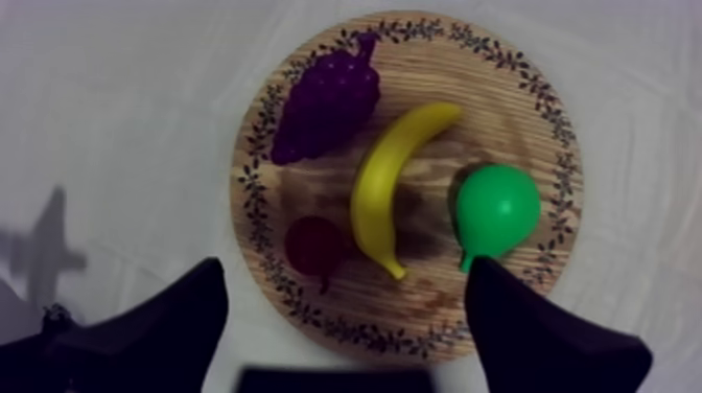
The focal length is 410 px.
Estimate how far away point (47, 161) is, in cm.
38.3
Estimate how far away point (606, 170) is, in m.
0.32
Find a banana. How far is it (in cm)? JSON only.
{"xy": [429, 117], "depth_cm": 31.0}
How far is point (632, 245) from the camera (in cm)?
31.8
